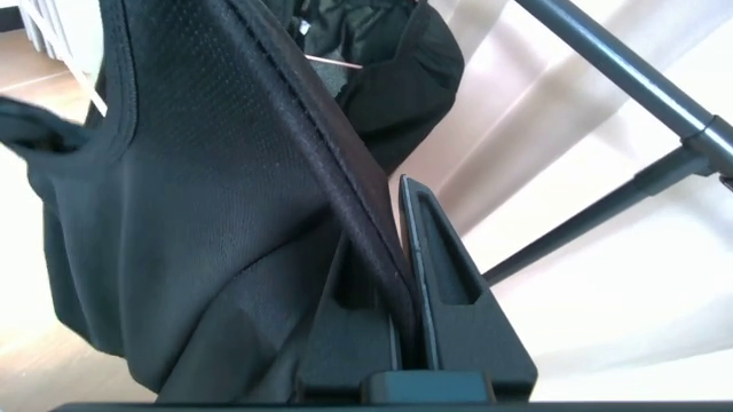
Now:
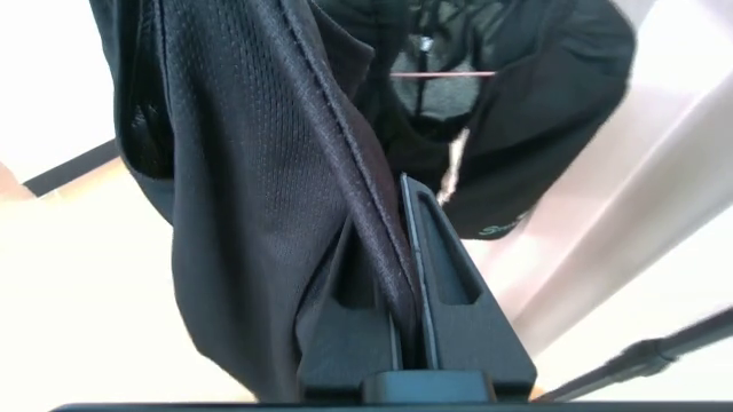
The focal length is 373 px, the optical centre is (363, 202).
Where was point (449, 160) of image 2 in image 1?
hidden
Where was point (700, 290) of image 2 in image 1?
[487, 258]
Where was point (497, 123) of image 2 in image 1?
[359, 110]
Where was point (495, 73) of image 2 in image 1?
[362, 68]
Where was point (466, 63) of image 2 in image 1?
[337, 52]
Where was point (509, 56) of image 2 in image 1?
[373, 56]
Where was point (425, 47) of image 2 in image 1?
[303, 30]
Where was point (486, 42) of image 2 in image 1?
[356, 39]
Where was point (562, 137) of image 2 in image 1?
[408, 131]
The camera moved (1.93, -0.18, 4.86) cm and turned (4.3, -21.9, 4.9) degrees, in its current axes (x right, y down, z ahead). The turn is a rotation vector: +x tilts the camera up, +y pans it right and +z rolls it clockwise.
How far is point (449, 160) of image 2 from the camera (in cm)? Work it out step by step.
Match in image 1: hidden, so can't triangulate
Estimated depth ≈ 45.7 cm
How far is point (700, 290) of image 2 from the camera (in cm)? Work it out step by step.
Match in image 1: (487, 258)
Lens distortion: small
Corrected for the turn = (487, 258) rotated by (-4.3, 21.9, -4.9) degrees = (691, 284)
Parallax in x = 691 - 700 = -9 px, too small to triangulate
Estimated depth ≈ 61.2 cm
